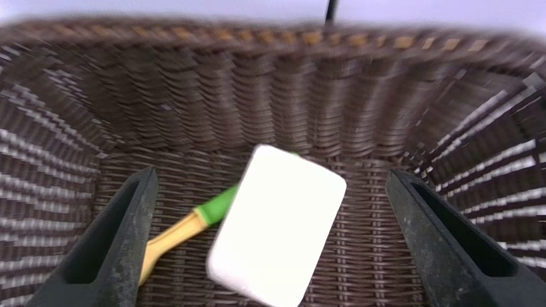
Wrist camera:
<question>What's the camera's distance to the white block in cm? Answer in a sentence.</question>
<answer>The white block appears at a camera distance of 19.5 cm.</answer>
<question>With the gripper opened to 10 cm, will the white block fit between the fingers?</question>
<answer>Yes</answer>
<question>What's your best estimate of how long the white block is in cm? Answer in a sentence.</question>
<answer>The span of the white block along its longest direction is 8.8 cm.</answer>
